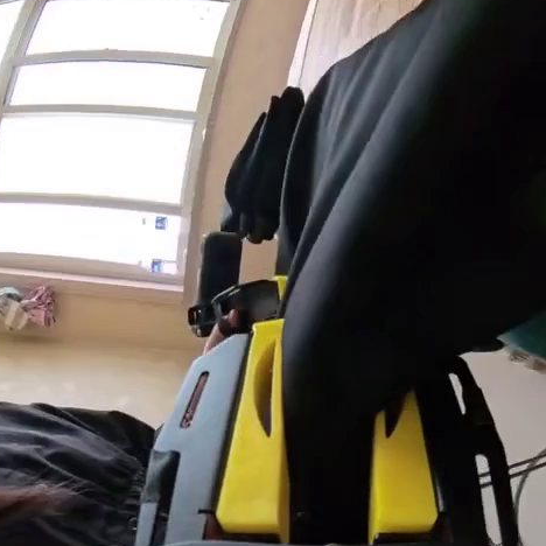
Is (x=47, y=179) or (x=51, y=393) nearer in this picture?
(x=51, y=393)

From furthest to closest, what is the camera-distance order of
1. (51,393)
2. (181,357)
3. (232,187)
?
(181,357) → (51,393) → (232,187)

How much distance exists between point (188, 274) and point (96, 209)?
65.3cm

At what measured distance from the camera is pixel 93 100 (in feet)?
5.170

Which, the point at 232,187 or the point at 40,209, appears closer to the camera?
the point at 232,187

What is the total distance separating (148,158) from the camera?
5.500 feet

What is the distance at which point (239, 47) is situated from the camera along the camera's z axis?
4.646ft

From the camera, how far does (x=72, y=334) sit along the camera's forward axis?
5.230 feet

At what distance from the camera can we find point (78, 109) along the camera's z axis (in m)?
1.552

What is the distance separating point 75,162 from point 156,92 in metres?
0.574

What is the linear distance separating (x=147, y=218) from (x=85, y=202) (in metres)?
0.373

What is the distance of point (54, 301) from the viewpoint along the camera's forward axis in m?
1.554

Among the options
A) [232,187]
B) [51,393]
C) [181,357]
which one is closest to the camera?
[232,187]

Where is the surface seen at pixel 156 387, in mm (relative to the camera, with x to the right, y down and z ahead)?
(-523, 483, 1335)

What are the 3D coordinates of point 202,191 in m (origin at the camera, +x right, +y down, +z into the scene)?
(-0.351, -0.402, 1.600)

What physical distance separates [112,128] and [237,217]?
1324 millimetres

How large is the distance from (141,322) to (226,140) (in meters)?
1.006

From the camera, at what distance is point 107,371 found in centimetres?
137.1

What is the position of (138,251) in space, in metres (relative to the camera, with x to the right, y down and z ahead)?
(-0.737, -0.133, 1.736)

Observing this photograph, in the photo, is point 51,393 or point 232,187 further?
point 51,393

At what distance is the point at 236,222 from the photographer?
803mm

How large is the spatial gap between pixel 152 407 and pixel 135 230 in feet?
3.131

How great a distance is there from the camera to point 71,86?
154.4cm
